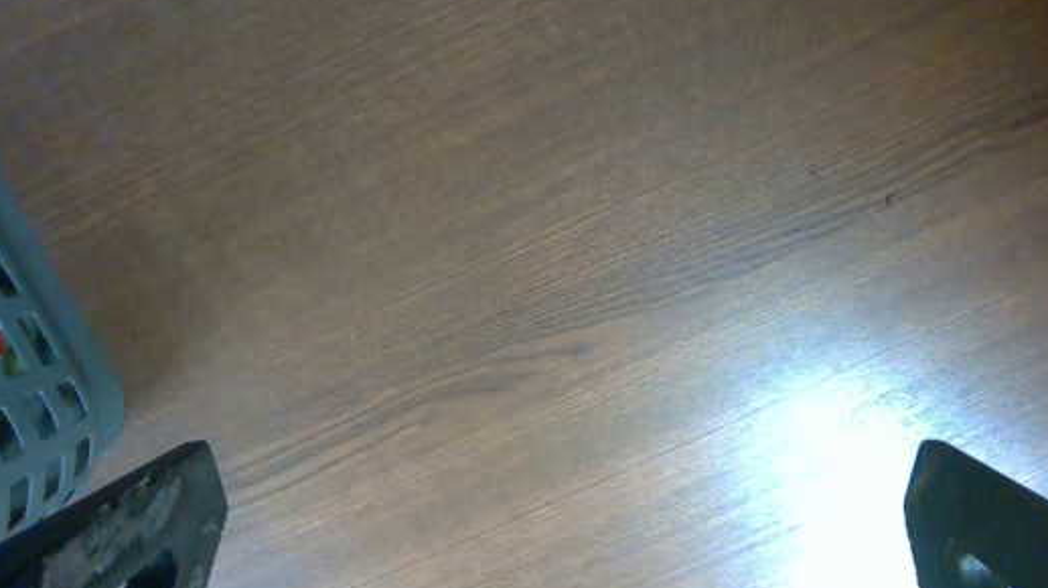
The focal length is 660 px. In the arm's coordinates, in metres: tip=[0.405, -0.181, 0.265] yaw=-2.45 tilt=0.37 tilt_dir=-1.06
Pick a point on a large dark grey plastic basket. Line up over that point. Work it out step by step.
Large dark grey plastic basket: pixel (25, 422)
Going straight down, the gripper lands at: (542, 266)
Gap right in the picture ≈ -0.221 m
Gap up in the picture ≈ -0.057 m
Picture right, in the arm's axes = (cos(yaw), sin(yaw)) = (cos(-2.45), sin(-2.45)) = (-0.770, -0.638)
Picture up, in the arm's axes = (-sin(yaw), cos(yaw)) = (0.638, -0.770)
Move = gap right × picture right + gap up × picture up = -0.221 × (-0.770, -0.638) + (-0.057) × (0.638, -0.770) = (0.134, 0.185) m
New position = tip + move = (0.405, -0.181) + (0.134, 0.185) = (0.539, 0.004) m
Length of the move = √(0.134² + 0.185²) = 0.228 m
Lined up before moving (within 0.02 m)? 0.228 ≥ 0.02, so no
